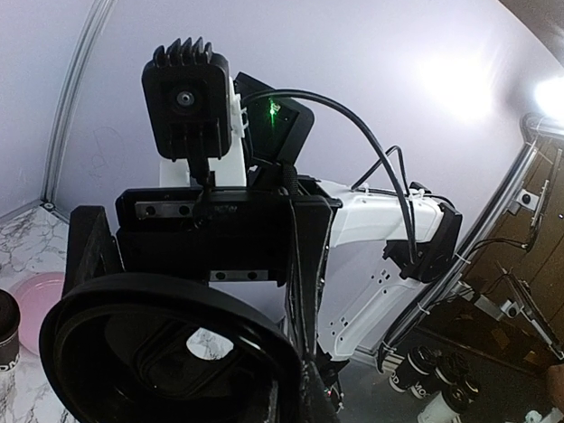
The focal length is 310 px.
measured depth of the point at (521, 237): 58cm
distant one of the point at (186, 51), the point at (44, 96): The point at (44, 96)
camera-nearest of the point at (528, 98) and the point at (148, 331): The point at (148, 331)
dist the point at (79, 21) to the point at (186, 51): 67cm
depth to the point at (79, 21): 49cm
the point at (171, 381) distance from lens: 9cm
